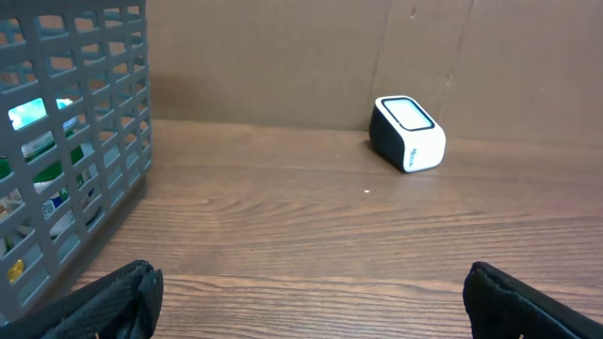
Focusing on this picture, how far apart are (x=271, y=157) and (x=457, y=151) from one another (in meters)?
0.354

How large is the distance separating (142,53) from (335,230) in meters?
0.285

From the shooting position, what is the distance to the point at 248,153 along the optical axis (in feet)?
1.682

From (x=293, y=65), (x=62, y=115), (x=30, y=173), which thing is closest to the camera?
(x=30, y=173)

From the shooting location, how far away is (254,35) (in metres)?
0.542

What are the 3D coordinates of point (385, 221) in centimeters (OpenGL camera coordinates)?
(10.4, -6.5, -38.4)

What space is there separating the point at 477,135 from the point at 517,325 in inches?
26.35

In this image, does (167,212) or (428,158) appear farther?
(428,158)

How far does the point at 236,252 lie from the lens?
322 millimetres

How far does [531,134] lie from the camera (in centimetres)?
64.9

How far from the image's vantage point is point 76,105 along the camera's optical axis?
0.737ft

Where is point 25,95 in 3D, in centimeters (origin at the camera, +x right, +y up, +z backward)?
(-16.6, 4.5, -18.1)

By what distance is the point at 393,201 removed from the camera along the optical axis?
422 mm

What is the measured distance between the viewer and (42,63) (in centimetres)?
18.9

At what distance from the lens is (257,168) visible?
1.549 feet

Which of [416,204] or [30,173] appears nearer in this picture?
[30,173]

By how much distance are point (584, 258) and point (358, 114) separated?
16.00 inches
